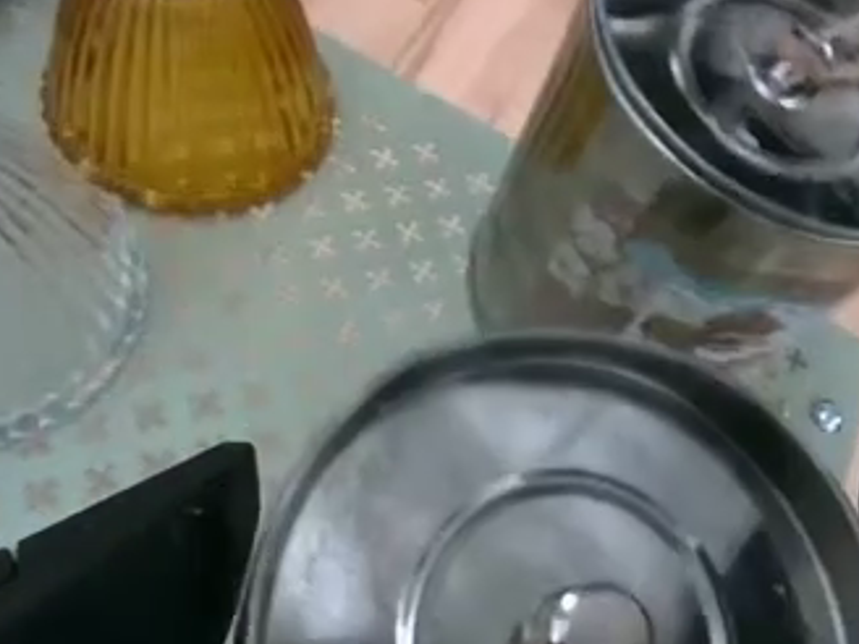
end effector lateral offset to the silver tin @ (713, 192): Right by 26 millimetres
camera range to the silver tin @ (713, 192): 140 millimetres
